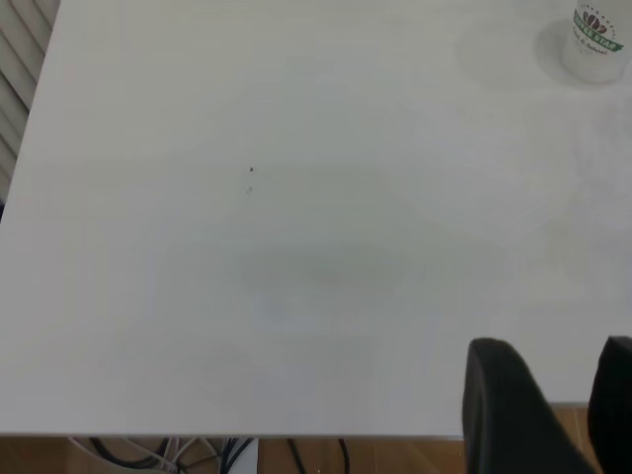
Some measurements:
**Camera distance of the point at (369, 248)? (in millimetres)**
~525 millimeters

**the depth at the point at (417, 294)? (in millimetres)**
~506 millimeters

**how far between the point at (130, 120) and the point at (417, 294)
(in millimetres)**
~322 millimeters

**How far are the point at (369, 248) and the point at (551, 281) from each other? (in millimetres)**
~153 millimeters

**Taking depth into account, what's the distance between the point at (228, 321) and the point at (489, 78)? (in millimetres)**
~346 millimeters

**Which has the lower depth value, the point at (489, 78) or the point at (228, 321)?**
the point at (228, 321)

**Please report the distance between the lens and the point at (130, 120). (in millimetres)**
~590 millimeters

